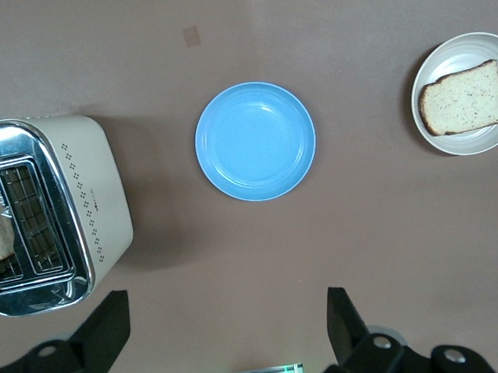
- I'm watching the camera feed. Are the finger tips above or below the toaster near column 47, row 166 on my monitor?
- below
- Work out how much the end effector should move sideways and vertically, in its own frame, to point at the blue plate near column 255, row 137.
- 16 mm right, then 80 mm up
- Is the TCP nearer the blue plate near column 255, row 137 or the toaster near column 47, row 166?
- the toaster
